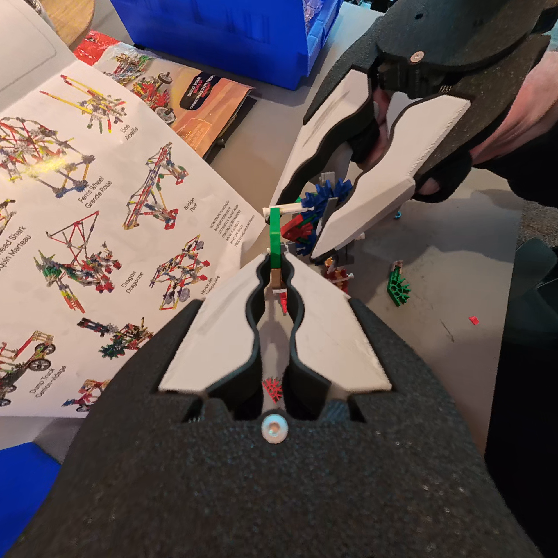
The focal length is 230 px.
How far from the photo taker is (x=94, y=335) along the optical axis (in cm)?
12.8

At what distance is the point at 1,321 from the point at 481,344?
373 millimetres

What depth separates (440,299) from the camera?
0.261m

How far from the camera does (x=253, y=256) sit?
0.886ft

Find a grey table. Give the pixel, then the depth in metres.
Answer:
[423, 271], 0.270 metres

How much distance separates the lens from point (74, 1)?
14.4 centimetres

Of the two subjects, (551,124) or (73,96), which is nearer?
(73,96)

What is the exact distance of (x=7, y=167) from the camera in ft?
0.355

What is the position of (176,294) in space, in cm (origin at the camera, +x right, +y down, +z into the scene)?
(-6.7, 1.0, 15.2)

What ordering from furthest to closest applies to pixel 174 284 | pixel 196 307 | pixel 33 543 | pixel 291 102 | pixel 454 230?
pixel 291 102, pixel 454 230, pixel 174 284, pixel 196 307, pixel 33 543

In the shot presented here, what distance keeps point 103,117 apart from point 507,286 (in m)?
0.395

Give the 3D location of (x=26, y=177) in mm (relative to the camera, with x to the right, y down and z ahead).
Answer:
(-119, -48, 111)

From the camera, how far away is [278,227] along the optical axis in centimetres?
13.8

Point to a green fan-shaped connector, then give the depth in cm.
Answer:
(398, 288), 25.9 cm

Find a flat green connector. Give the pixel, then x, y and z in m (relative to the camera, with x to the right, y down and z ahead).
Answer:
[274,238], at (-0.002, -0.024, 0.138)

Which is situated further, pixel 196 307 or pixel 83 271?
pixel 83 271

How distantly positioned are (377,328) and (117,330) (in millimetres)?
138

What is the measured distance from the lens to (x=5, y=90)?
112mm

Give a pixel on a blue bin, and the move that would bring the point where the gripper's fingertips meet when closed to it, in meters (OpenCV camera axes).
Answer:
[241, 39], offset (-0.048, -0.291, 0.147)

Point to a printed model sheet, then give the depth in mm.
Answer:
(105, 196), 127 mm

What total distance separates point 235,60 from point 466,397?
0.501 m

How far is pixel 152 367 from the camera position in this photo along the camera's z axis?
2.69 inches
